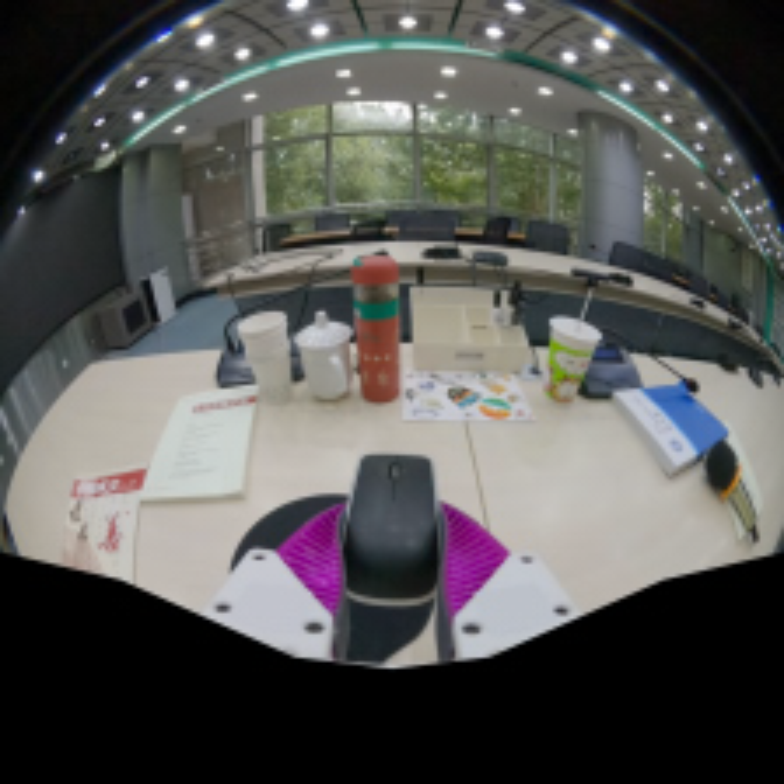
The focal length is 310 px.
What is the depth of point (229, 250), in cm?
424.6
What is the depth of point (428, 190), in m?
4.14
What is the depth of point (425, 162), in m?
3.86
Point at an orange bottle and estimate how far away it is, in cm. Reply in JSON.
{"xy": [376, 278], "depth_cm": 38.7}
